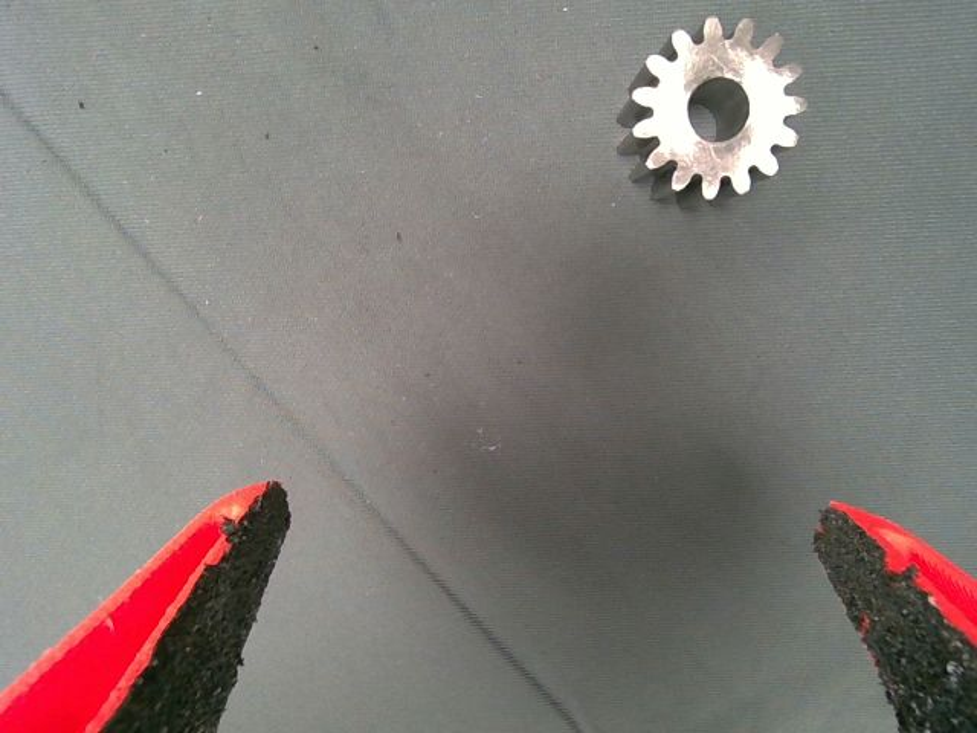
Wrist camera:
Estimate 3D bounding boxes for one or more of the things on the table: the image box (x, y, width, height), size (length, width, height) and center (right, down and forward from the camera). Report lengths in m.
1. silver metal gear: [630, 17, 176, 183], [0.039, 0.039, 0.025], [0.056, -0.064, 0.154] m

